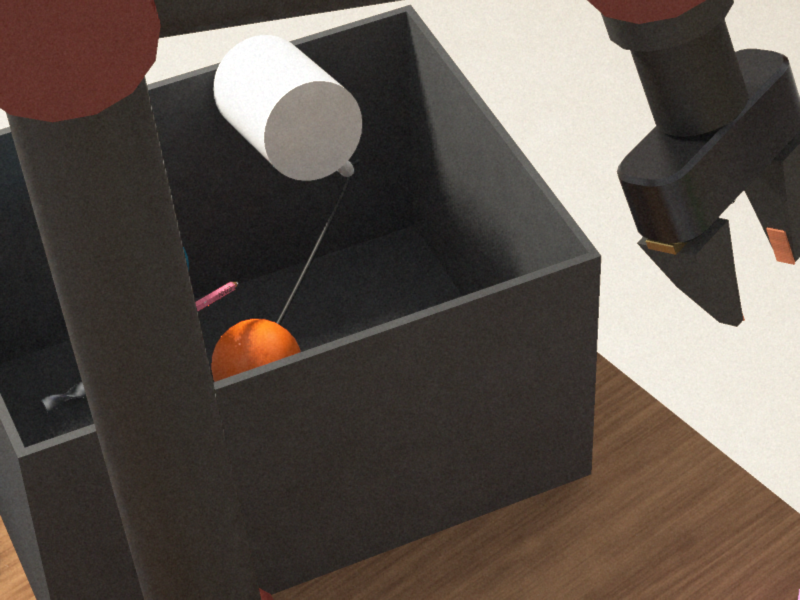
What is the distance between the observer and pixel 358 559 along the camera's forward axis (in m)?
1.575

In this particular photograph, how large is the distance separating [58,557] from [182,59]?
64.19 inches

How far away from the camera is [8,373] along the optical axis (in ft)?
5.616

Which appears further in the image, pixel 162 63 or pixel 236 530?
pixel 162 63

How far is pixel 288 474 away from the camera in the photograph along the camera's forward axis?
4.860 ft

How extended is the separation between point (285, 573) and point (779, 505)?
35.6 cm

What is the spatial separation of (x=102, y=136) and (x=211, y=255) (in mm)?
723

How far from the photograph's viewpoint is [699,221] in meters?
1.158

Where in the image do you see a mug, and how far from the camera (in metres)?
(288, 108), 1.540 metres

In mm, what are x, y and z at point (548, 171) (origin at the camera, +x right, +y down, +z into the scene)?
(186, -161, 2813)

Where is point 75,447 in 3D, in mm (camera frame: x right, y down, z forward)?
(-199, 91, 1378)

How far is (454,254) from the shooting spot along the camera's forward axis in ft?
5.712

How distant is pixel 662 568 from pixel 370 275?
0.360 m

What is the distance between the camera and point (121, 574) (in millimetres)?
1475

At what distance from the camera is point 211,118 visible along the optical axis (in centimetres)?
164.9

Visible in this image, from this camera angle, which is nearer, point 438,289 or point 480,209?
point 480,209

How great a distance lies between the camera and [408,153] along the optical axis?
5.771 feet

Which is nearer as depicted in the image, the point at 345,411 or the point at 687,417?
the point at 345,411
